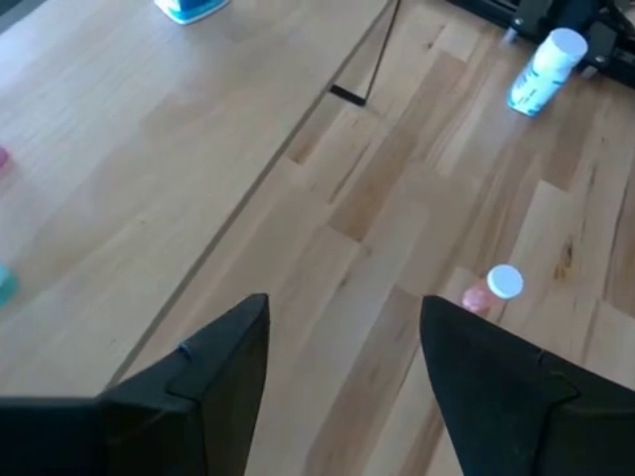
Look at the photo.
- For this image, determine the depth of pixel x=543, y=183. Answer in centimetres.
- Its depth is about 45.8 centimetres.
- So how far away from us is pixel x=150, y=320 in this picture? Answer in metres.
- About 0.210 metres from the camera.
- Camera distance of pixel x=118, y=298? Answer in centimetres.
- Depth: 21.3 centimetres.
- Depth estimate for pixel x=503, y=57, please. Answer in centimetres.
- Maybe 52.9 centimetres.
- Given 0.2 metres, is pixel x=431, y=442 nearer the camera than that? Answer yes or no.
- No
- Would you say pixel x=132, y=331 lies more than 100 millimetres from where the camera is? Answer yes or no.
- Yes
